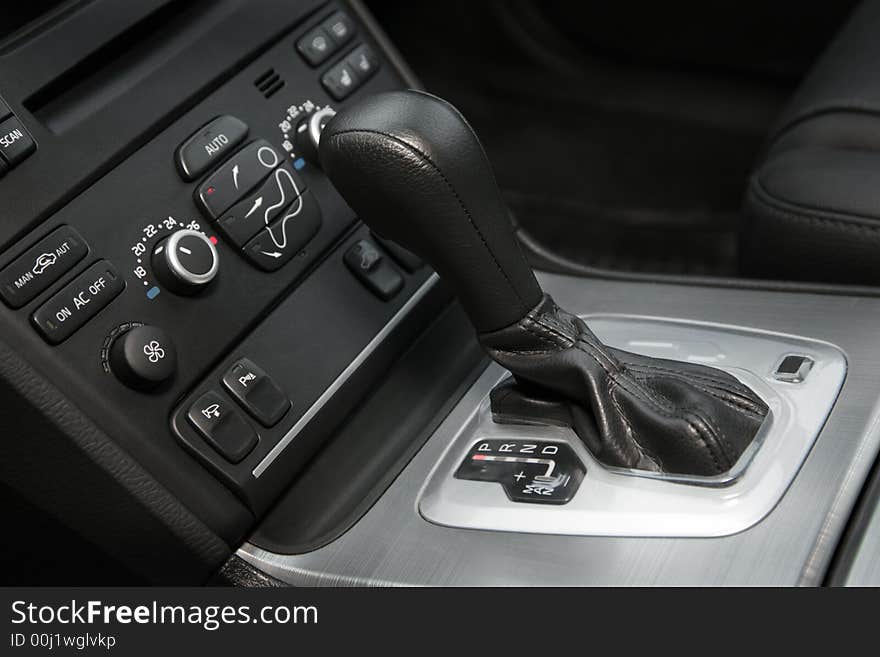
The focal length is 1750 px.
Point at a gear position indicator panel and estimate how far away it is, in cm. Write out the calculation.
Location: (525, 469)
Endpoints: (462, 461), (582, 478)
Apparent size = sqrt((582 - 462)^2 + (478 - 461)^2) = 121 px
Physical size ≈ 4.9 cm
Depth = focal length * physical size / apparent size = 1750 * 4.9 / 121 = 70.9 cm
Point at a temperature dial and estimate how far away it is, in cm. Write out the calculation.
Location: (185, 261)
Endpoints: (153, 266), (217, 257)
Apparent size = sqrt((217 - 153)^2 + (266 - 257)^2) = 65 px
Physical size ≈ 2.7 cm
Depth = focal length * physical size / apparent size = 1750 * 2.7 / 65 = 72.7 cm
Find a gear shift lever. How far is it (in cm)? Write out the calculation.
Location: (508, 301)
Endpoints: (340, 112), (721, 472)
Apparent size = sqrt((721 - 340)^2 + (472 - 112)^2) = 524 px
Physical size ≈ 20.5 cm
Depth = focal length * physical size / apparent size = 1750 * 20.5 / 524 = 68.5 cm
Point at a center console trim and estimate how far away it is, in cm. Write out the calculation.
Location: (652, 489)
Endpoints: (421, 510), (838, 390)
Apparent size = sqrt((838 - 421)^2 + (510 - 390)^2) = 434 px
Physical size ≈ 17.2 cm
Depth = focal length * physical size / apparent size = 1750 * 17.2 / 434 = 69.4 cm
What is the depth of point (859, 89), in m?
0.900
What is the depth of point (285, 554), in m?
0.725
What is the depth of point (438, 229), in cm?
68.0
